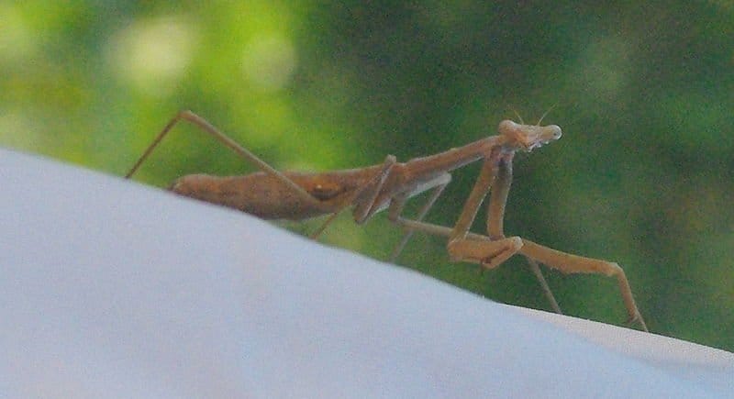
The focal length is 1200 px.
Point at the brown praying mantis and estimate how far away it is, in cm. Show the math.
Location: (396, 192)
Edges: (139, 159), (624, 272)
Size in pixels = sqrt((624 - 139)**2 + (272 - 159)**2) = 498 px
Physical size ~ 7.5 cm
Depth = focal length * physical size / size in pixels = 1200 * 7.5 / 498 = 18.1 cm
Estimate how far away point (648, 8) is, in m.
0.227
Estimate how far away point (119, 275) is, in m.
0.090
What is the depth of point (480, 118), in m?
0.241
